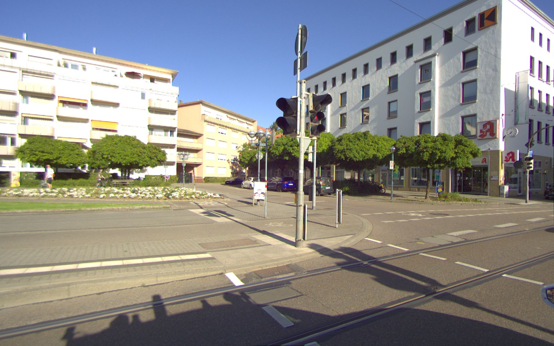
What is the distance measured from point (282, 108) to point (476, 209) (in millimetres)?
12979

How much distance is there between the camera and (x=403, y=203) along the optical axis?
1721 centimetres

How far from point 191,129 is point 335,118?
3049 cm

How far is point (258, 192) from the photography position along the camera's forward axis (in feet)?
49.9

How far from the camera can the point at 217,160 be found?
61.0 meters

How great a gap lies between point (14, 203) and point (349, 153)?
2137cm

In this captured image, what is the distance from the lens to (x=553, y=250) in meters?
6.36

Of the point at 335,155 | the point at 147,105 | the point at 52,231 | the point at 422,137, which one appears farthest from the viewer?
the point at 147,105

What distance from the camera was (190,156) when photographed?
54.8m

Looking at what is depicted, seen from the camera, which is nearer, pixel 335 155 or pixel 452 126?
pixel 335 155

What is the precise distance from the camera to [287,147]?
2986 centimetres

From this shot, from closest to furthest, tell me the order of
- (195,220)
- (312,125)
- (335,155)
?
(312,125) < (195,220) < (335,155)

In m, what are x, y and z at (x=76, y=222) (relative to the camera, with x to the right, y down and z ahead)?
(-5.97, 1.34, 8.37)

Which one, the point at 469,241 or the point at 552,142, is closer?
the point at 469,241

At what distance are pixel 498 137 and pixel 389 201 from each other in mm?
14743

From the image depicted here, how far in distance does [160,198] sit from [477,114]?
2764cm

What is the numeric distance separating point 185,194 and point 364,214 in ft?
37.2

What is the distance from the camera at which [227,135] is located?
64031mm

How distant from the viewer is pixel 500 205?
664 inches

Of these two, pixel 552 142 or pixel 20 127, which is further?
pixel 20 127

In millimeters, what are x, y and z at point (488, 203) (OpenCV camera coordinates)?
(13622, 1748, 18460)

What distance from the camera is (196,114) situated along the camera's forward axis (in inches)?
2254

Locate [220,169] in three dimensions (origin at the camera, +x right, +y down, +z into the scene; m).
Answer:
(-12.86, -1.12, 62.14)
